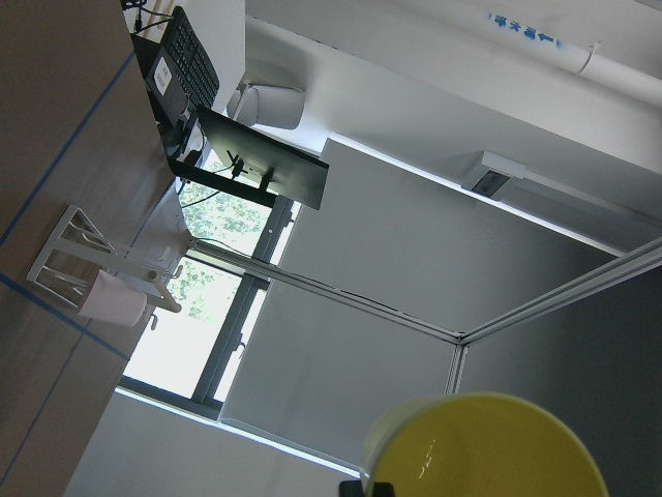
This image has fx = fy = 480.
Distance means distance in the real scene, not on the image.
Input: The point at column 510, row 20 from the point at column 434, row 151, distance?
Output: 2.5 ft.
Input: The point at column 565, row 166 from the point at column 100, row 135, distance?
Output: 7.8 ft.
Input: The point at column 413, row 36 from the point at column 387, row 95, distance?
Output: 1.0 ft.
Input: Nearer to camera: the point at column 153, row 126, or the point at column 510, row 20?
Output: The point at column 153, row 126.
Input: Which is farther from the spot the photo was taken from, the point at column 434, row 151 or the point at column 413, row 36?
Output: The point at column 434, row 151.
Input: Depth order question: does the point at column 100, row 135 come after the point at column 387, row 95 going away from the camera?
Output: No.
